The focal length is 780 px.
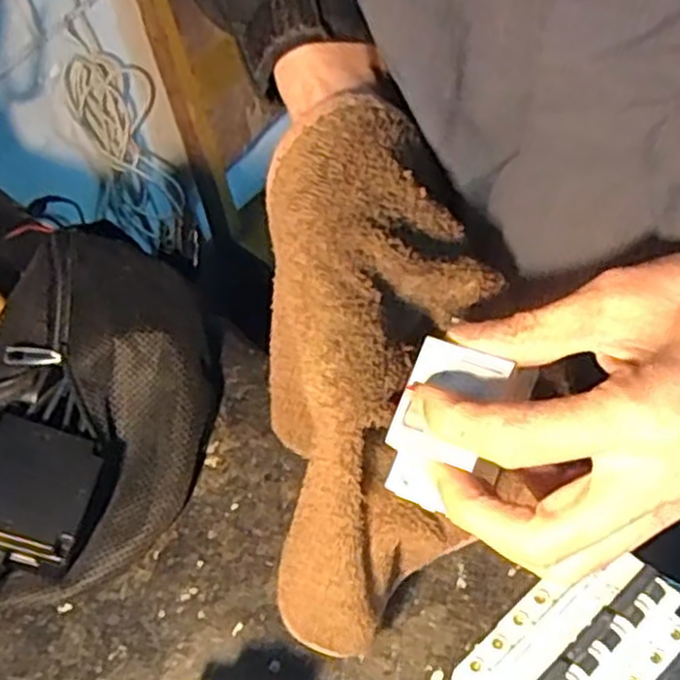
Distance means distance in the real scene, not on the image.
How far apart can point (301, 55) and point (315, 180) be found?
0.06m

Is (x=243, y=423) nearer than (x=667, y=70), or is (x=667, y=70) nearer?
(x=667, y=70)

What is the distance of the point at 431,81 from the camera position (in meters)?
0.32

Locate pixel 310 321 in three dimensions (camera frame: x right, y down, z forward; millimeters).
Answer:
(-11, -5, 290)

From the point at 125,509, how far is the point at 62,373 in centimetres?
9.9

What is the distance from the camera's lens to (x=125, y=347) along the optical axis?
0.53 m

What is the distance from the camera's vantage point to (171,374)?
0.52 metres

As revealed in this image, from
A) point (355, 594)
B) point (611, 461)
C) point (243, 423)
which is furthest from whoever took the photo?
point (243, 423)

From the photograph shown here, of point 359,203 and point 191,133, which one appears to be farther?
point 191,133

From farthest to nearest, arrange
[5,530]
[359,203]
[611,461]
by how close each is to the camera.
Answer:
[5,530], [359,203], [611,461]

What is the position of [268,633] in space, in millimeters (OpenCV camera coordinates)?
(-44, 180, 454)

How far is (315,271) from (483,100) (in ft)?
0.33

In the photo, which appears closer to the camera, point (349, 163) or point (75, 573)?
point (349, 163)

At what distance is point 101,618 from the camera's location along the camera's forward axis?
46.6 centimetres

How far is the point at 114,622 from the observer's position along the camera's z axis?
1.521ft

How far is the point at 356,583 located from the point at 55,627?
0.23 metres

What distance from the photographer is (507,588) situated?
1.510 feet

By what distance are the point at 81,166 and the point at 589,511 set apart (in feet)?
2.87

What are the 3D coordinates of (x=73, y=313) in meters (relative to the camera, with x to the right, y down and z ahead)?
(-0.178, -0.014, 0.530)

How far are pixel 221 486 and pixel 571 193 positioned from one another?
0.29 metres

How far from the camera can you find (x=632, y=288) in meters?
0.27

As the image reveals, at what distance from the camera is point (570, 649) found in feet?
1.21

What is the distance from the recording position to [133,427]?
1.717ft
